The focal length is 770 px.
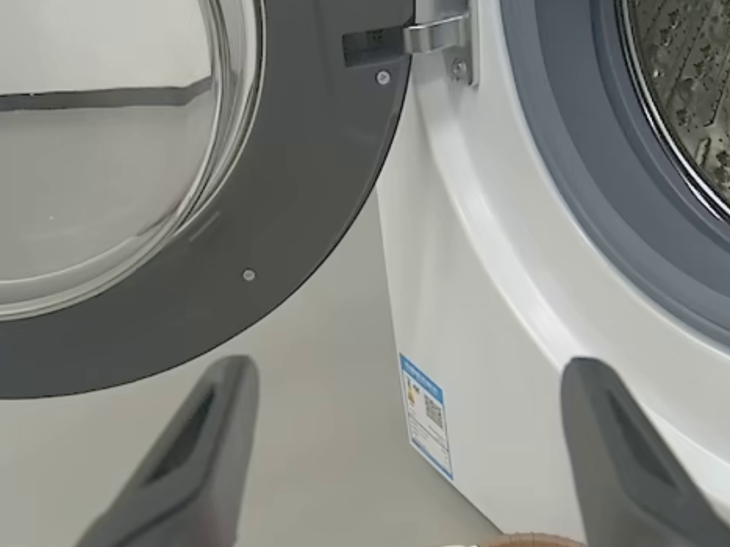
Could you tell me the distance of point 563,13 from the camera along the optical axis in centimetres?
39.4

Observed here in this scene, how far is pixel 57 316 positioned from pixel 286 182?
157 millimetres

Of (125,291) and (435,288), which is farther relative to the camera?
(435,288)

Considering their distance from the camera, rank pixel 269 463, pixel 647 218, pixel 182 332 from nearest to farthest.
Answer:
pixel 647 218
pixel 182 332
pixel 269 463

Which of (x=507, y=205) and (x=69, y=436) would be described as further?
(x=69, y=436)

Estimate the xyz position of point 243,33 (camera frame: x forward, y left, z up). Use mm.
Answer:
(399, 63, 125)

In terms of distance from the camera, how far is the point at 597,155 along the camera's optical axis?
1.338 feet

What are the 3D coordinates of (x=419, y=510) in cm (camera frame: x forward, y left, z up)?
(63.5, -4.7, -19.6)

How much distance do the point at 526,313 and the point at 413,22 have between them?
182 mm

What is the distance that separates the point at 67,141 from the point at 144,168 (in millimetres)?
42

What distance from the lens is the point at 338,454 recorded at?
69.9cm

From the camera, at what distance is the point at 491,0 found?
40.7 cm

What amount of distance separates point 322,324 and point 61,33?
1.786ft

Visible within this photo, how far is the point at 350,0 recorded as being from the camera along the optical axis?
408 mm

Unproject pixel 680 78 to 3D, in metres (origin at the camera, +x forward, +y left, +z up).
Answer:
(0.537, -0.228, 0.139)

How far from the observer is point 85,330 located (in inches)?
18.27

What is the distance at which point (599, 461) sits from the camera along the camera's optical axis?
0.081 m

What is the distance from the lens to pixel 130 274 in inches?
17.80

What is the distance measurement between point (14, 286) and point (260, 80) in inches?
7.14

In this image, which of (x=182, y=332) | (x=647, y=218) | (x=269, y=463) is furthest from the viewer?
(x=269, y=463)

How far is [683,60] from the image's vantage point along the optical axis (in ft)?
1.759

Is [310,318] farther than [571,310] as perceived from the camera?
Yes

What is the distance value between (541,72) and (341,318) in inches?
20.39
